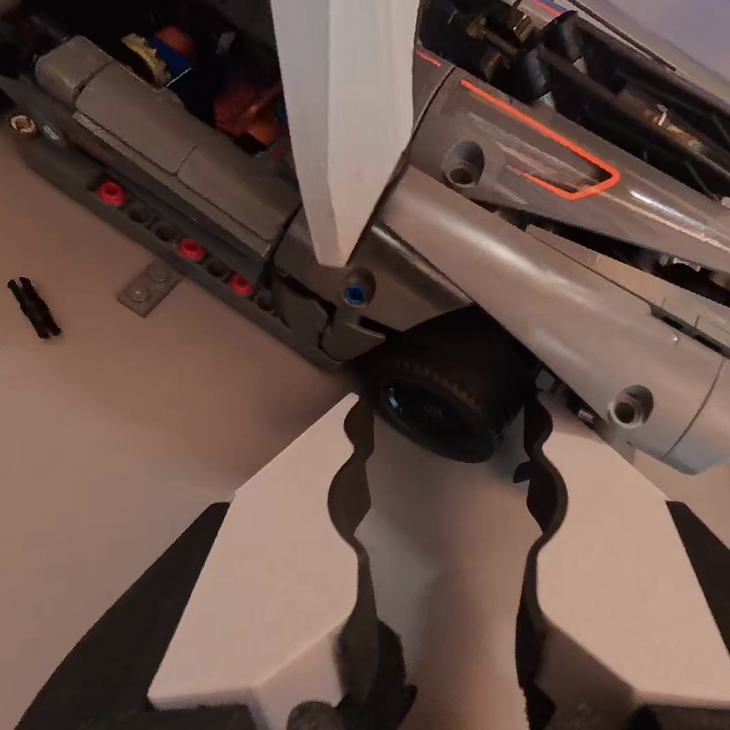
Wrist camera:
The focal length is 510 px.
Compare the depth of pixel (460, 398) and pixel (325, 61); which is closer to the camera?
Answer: pixel (325, 61)
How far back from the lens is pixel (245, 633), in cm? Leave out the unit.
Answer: 6.7
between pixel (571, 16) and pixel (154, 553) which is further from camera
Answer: pixel (154, 553)
